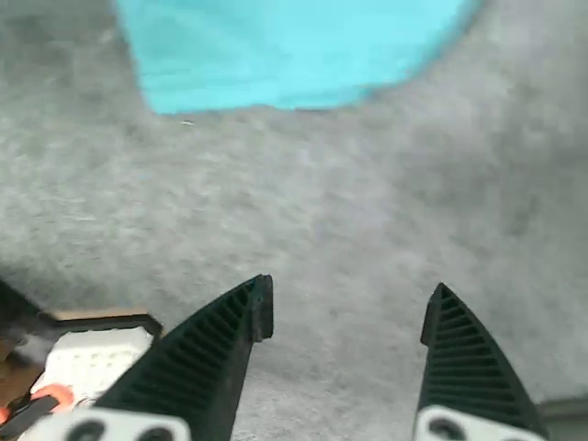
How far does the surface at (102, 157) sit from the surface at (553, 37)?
21.2 cm
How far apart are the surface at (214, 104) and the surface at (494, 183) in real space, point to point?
14.0 cm
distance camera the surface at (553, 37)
17.6 cm
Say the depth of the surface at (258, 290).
12.0 cm
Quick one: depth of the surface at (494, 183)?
20.5 cm
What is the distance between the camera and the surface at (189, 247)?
22.6 cm
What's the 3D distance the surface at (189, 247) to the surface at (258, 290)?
11.7 cm
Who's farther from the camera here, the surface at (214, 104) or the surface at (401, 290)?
the surface at (401, 290)
